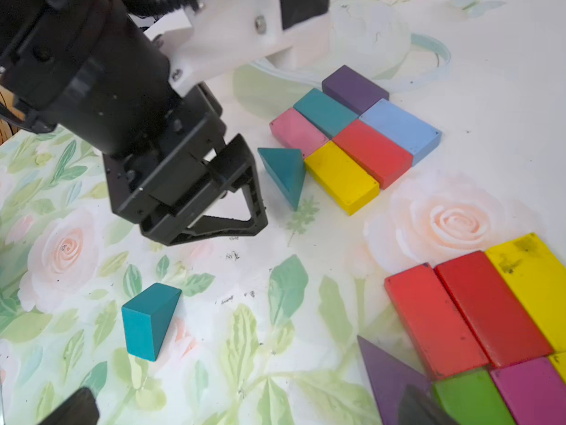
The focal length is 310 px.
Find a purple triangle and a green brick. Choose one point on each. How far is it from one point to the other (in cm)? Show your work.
Purple triangle: pixel (387, 378), depth ≈ 16.6 cm
Green brick: pixel (481, 413), depth ≈ 15.8 cm
Offset in the image plane ≈ 4.7 cm
Depth offset = 16.6 - 15.8 = 0.8 cm
Straight-line distance = √(offset in the image plane² + depth offset²) = √(4.7² + 0.8²) = 4.8 cm
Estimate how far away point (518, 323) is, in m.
0.169
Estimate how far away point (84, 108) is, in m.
0.133
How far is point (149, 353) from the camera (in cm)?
24.2
